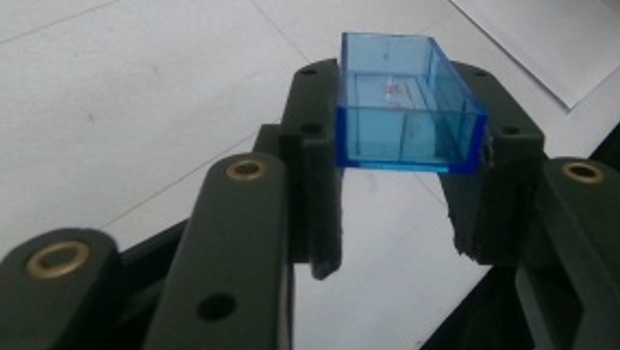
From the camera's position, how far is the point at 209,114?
205mm

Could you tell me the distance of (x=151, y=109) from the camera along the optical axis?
201mm

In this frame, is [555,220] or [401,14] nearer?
[555,220]

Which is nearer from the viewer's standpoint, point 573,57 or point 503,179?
point 503,179

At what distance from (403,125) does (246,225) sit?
0.118ft

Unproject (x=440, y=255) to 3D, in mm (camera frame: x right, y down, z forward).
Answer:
(54, 33, 194)

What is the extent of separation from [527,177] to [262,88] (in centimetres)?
15.0

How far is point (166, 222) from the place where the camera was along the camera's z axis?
182mm

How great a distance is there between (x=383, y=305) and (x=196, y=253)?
131 mm

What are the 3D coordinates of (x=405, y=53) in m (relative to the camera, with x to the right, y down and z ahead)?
(0.025, -0.032, 0.120)

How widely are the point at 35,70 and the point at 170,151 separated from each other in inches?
2.55

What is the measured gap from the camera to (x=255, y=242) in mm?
65

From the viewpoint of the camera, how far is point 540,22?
26.9cm

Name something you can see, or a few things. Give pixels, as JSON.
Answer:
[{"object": "clear blue plastic stamp cap", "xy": [405, 105]}]

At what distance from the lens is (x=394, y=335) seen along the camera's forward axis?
0.582 ft

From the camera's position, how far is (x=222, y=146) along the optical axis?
0.199 m

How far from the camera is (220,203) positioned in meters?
0.073
